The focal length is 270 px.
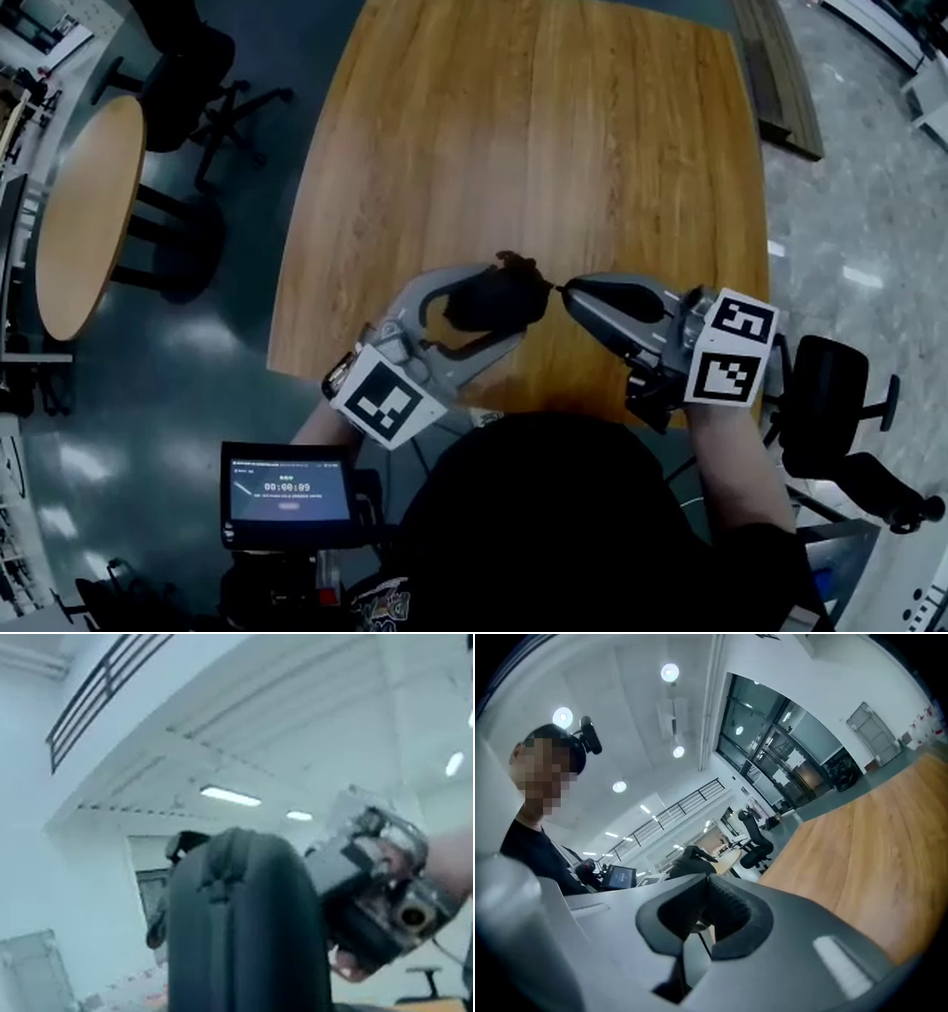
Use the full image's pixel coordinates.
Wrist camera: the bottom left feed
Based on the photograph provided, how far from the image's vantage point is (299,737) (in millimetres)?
2754

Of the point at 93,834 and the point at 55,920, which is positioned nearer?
the point at 55,920

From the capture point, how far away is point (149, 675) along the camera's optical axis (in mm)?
1714

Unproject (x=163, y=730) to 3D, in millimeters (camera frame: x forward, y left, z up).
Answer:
(2131, 583, 764)

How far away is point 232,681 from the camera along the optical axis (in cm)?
189.8

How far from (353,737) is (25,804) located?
12.417 feet

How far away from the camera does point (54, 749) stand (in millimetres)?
2978

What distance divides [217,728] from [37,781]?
88.77 inches

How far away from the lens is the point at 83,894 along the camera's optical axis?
2.829 m

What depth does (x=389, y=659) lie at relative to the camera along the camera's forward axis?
1723 mm

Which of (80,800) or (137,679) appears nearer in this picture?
(137,679)

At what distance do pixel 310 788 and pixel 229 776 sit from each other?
153.4 centimetres

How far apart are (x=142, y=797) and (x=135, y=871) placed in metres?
1.171

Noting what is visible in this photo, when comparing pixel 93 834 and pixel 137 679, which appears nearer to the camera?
pixel 137 679

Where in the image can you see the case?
(236,959)

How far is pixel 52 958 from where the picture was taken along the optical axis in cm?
221.3

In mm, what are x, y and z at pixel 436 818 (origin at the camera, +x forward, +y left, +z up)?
(4500, -3891, 223)

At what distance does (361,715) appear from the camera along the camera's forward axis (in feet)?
8.289
